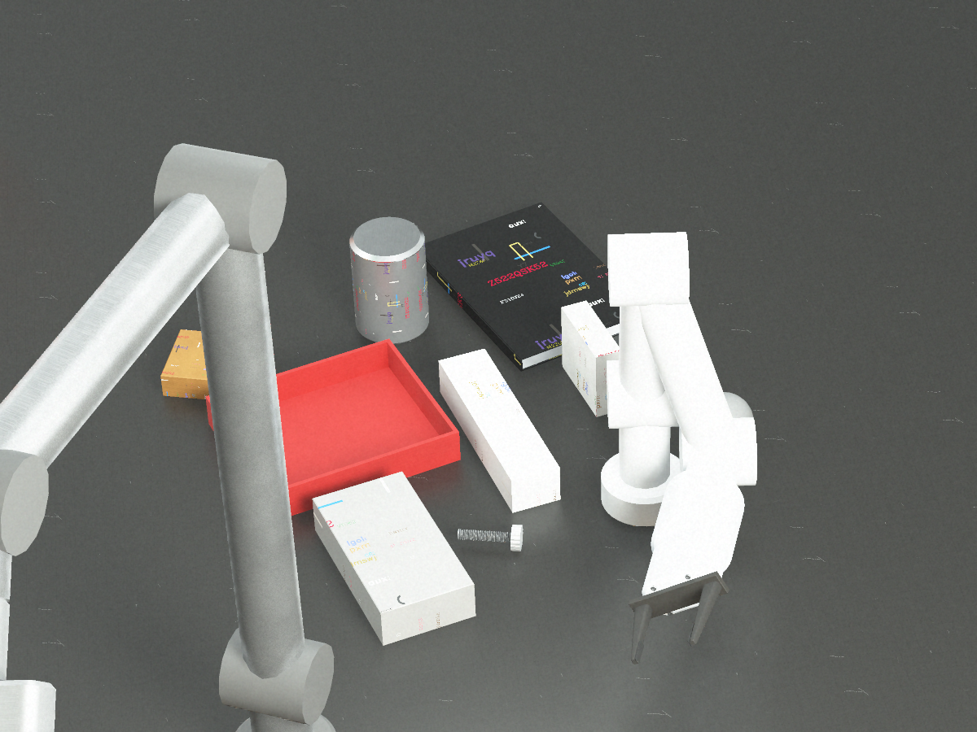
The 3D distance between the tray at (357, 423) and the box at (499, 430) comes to 0.16 m.
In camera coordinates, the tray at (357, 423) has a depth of 2.83 m.
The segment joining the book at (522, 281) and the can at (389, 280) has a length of 0.17 m.
